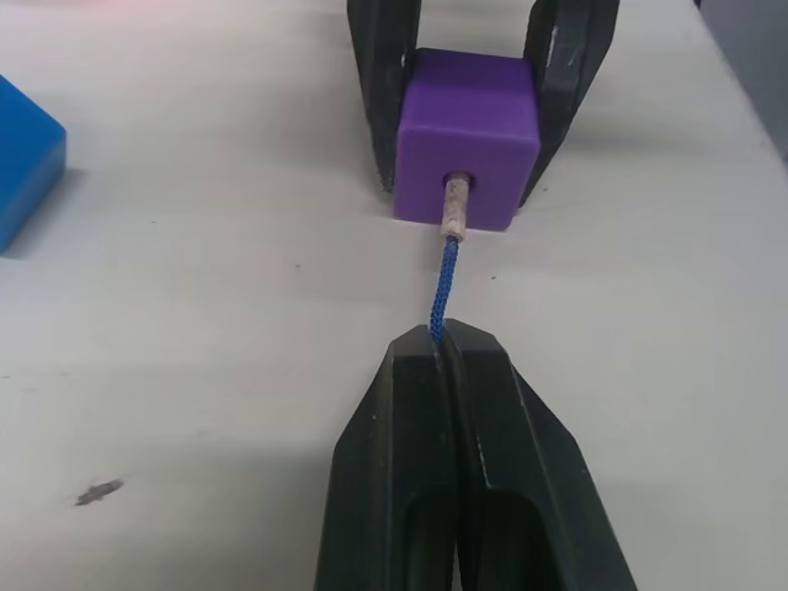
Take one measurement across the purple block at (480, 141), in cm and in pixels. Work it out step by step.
Real size ≈ 3.0 cm
Opposite edges: (398, 132), (539, 148)
Size in the image = sqrt((539 - 398)^2 + (148 - 132)^2) = 142 px
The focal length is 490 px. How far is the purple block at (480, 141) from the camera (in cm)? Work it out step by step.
Distance = focal length * real size / size in the image = 490 * 3.0 / 142 = 10.4 cm
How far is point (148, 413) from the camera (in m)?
0.100
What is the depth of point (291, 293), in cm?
11.5
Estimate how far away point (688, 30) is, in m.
0.186
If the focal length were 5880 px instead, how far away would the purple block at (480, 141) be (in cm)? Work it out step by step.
Distance = focal length * real size / size in the image = 5880 * 3.0 / 142 = 124.2 cm
